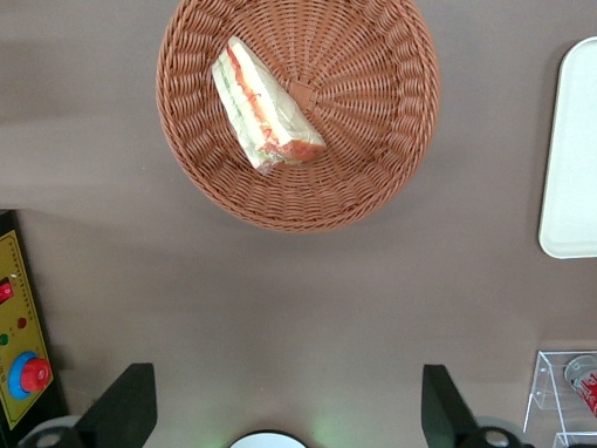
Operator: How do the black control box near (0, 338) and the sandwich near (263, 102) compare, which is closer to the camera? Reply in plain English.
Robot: Of the black control box near (0, 338) and the sandwich near (263, 102), the camera is closer to the sandwich.
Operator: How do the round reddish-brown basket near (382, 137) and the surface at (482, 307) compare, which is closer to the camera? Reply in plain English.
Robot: Of the round reddish-brown basket near (382, 137) and the surface at (482, 307), the camera is closer to the round reddish-brown basket near (382, 137).
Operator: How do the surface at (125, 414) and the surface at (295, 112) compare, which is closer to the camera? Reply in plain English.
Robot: Of the surface at (125, 414) and the surface at (295, 112), the camera is closer to the surface at (125, 414).
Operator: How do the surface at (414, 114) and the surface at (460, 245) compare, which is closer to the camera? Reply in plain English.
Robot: Of the surface at (414, 114) and the surface at (460, 245), the camera is closer to the surface at (414, 114).
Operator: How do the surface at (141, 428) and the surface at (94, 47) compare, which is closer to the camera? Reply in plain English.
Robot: Of the surface at (141, 428) and the surface at (94, 47), the camera is closer to the surface at (141, 428).
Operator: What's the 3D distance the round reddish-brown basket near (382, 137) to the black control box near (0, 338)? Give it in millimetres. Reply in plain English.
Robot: The direct distance between the round reddish-brown basket near (382, 137) and the black control box near (0, 338) works out to 504 mm.
